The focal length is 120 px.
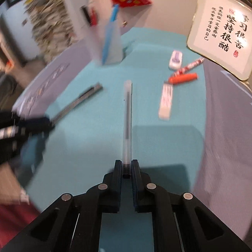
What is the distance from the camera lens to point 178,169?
11.9 centimetres

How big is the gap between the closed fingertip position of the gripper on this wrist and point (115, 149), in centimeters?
2.4

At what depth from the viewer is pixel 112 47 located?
0.19m

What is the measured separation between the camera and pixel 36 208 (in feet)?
0.34

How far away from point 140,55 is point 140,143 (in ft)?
0.66

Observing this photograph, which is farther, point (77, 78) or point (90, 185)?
point (77, 78)

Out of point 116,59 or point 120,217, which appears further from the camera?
point 116,59

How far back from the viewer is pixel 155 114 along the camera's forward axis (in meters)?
0.16

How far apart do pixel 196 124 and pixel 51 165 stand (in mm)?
208

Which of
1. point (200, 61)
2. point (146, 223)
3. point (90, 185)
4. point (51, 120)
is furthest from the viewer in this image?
point (200, 61)

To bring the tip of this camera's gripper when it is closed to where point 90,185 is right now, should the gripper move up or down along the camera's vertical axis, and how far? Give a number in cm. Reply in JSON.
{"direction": "down", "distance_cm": 2.5}

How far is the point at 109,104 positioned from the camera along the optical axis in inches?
6.83

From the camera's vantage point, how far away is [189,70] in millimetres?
197

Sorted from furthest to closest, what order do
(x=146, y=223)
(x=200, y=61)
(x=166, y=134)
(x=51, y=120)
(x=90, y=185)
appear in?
1. (x=200, y=61)
2. (x=51, y=120)
3. (x=166, y=134)
4. (x=90, y=185)
5. (x=146, y=223)

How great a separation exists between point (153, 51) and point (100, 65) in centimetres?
13.3

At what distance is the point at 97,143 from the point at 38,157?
0.10m

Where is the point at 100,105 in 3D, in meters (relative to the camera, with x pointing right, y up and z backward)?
(-0.038, 0.031, -0.175)

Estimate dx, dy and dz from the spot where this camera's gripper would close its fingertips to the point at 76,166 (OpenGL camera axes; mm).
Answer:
(-63, -6, -7)

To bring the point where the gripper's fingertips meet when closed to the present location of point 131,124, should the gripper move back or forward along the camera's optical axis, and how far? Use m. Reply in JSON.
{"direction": "forward", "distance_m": 0.026}

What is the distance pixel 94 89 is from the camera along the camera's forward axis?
0.18m

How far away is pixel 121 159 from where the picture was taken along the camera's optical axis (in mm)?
133

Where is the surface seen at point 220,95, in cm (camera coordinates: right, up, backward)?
(17.2, 5.8, -16.3)

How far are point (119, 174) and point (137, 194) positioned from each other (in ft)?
0.09

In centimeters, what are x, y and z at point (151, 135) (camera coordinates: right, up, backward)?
(3.1, -1.2, -14.2)

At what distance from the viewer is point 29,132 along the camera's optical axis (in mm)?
127

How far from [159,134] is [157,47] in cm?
23.9

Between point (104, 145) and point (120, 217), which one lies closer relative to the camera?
point (120, 217)
